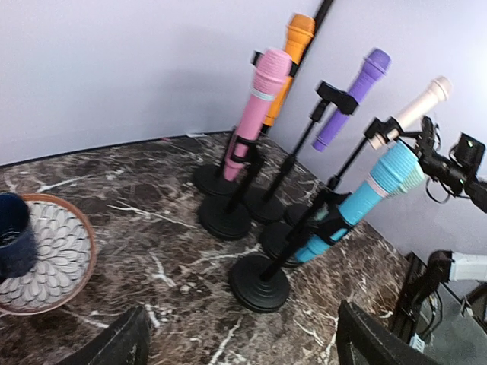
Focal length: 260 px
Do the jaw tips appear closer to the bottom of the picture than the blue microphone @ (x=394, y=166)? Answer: yes
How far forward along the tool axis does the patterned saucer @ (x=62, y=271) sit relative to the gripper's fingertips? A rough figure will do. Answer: roughly 156 mm
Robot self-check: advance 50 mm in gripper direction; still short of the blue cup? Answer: yes
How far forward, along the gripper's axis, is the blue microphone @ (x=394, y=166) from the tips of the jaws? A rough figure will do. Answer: roughly 205 mm
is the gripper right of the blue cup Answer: yes
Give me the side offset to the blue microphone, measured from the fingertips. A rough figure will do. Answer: 191 mm to the right
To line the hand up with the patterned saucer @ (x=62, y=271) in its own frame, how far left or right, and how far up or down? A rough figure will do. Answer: 250 mm to the left, 147 mm down
